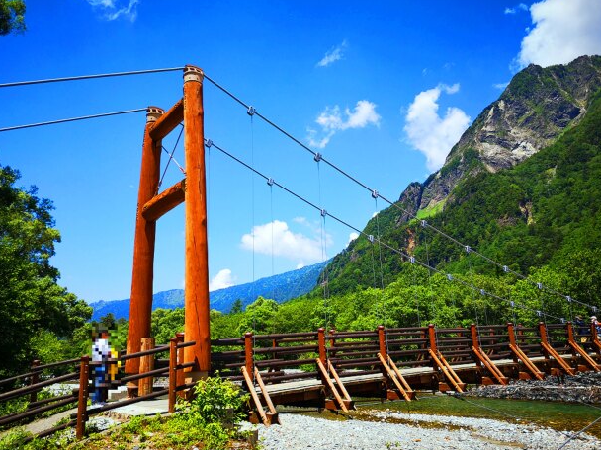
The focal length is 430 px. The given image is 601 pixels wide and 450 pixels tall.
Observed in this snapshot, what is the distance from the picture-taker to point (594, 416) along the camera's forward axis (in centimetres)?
1092

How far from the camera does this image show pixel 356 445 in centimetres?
617

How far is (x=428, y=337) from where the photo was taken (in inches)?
516

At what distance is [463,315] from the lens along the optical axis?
154 ft

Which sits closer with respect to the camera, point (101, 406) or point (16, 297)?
point (101, 406)

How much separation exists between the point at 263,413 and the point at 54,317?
25033mm

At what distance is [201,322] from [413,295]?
105ft

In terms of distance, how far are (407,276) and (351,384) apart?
44.3m

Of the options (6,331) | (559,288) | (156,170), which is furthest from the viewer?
(559,288)

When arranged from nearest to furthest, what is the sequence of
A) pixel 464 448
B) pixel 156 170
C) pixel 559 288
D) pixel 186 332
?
pixel 464 448, pixel 186 332, pixel 156 170, pixel 559 288

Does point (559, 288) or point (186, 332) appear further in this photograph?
point (559, 288)

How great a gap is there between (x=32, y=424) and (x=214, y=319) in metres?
49.3

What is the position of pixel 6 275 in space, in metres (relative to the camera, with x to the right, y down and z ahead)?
(-9.69, 1.68, 13.95)

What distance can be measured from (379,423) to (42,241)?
87.1 ft

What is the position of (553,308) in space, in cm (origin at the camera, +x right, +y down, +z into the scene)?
(2345, 776, 4004)

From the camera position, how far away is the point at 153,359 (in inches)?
317

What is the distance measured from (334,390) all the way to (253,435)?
401 cm

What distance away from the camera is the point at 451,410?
1114 centimetres

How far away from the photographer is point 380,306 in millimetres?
36803

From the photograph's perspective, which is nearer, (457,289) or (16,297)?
(16,297)

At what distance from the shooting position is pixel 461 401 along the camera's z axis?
42.5 ft

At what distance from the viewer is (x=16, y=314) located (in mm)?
13608

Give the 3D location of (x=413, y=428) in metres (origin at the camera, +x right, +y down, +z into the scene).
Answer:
(2.08, 3.75, 7.88)
